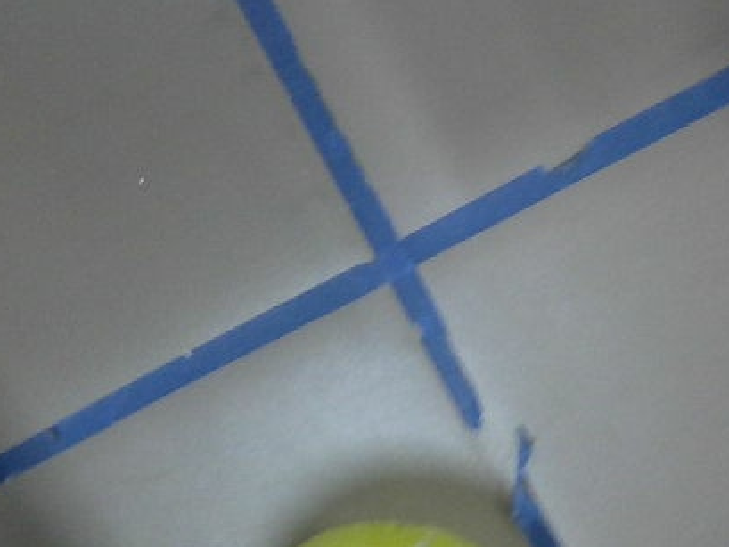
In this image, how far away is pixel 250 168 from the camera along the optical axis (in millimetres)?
267

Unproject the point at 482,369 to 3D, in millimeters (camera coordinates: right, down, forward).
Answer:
(39, 32, 272)

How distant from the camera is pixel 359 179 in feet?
0.86

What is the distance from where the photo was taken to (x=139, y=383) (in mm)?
293

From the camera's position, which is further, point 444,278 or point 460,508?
point 460,508

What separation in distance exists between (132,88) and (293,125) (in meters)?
0.05

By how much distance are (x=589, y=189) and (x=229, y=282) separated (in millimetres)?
121

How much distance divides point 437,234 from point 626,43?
0.264 ft

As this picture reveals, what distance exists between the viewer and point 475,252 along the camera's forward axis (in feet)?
0.86

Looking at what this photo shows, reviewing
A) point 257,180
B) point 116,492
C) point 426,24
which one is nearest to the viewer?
point 426,24

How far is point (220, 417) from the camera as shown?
29.2 cm

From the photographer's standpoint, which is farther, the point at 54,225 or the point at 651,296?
the point at 54,225

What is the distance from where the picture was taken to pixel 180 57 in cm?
26.2

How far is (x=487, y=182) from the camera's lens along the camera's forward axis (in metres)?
0.26

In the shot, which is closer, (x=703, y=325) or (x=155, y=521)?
(x=703, y=325)

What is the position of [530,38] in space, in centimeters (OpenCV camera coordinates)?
(4.9, -7.0, 24.3)

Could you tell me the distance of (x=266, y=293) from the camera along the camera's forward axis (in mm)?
277

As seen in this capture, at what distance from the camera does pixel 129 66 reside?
0.869 feet

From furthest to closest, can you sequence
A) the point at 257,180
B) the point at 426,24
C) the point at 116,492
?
the point at 116,492, the point at 257,180, the point at 426,24

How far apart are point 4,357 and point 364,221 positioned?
139mm

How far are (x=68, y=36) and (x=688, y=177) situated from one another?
19.8 cm

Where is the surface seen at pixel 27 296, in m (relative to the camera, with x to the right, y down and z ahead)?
(-0.116, 0.008, 0.291)

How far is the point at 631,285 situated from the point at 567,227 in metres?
0.03
